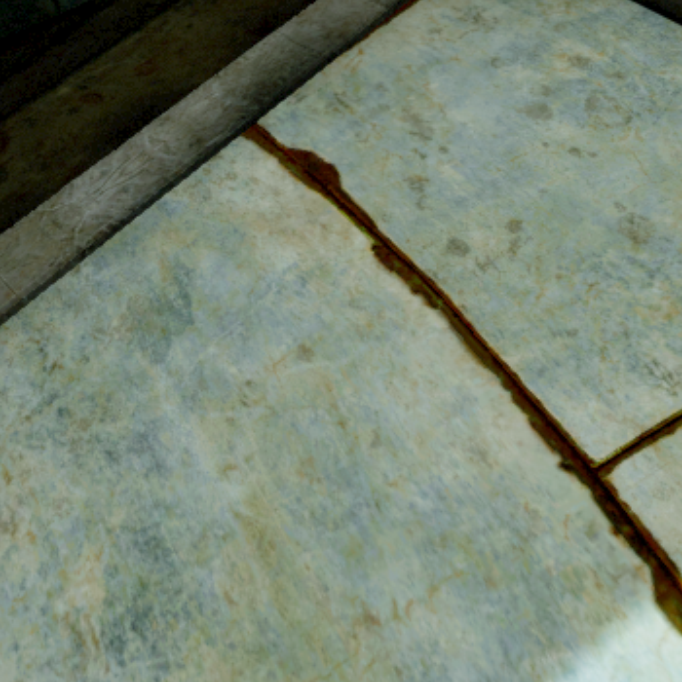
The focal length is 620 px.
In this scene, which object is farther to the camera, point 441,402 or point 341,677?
point 441,402

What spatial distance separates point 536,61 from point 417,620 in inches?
64.3

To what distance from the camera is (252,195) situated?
1.74 meters

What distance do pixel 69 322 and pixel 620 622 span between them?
1.38 meters

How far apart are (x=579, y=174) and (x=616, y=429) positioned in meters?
0.72

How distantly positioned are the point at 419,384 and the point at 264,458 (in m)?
0.39

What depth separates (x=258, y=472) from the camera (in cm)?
138

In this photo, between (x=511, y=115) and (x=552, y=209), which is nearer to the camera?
(x=552, y=209)

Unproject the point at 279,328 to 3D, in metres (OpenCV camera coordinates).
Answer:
(-0.16, -0.04, 1.54)

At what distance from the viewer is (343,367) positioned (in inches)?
58.5

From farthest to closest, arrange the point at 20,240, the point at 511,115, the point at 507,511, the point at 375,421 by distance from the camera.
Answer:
1. the point at 511,115
2. the point at 20,240
3. the point at 375,421
4. the point at 507,511

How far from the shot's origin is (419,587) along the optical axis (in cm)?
127

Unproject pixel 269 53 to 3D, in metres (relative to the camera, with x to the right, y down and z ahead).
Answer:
(-0.24, -0.95, 1.97)

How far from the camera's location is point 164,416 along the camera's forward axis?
145 cm

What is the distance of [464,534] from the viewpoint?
1309 millimetres

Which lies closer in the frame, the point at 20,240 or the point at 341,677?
the point at 341,677

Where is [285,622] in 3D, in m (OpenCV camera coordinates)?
(-0.11, 0.54, 1.25)

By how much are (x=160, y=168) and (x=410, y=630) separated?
4.41 ft

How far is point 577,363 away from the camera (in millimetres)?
1466

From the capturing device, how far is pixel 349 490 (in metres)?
1.36

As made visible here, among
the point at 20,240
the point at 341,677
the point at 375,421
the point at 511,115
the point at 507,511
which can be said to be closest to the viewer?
the point at 341,677

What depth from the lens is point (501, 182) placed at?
5.64 ft

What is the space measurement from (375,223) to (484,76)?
2.16 ft
